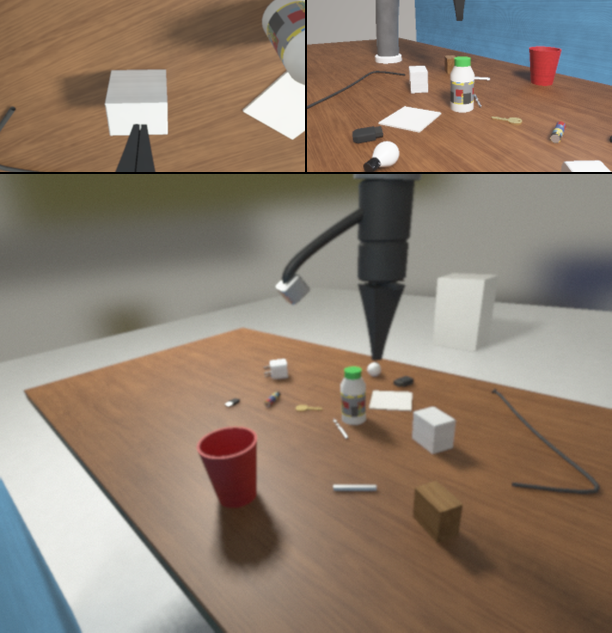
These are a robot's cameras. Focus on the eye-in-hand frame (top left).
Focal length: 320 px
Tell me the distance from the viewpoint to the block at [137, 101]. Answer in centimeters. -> around 27.0 centimeters
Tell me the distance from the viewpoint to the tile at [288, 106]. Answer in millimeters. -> around 331 millimeters
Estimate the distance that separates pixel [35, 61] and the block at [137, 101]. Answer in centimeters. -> around 10.8 centimeters
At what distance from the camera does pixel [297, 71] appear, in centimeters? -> around 21.4 centimeters
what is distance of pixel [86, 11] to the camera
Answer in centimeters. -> around 27.1 centimeters
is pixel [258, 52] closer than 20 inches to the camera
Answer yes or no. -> yes
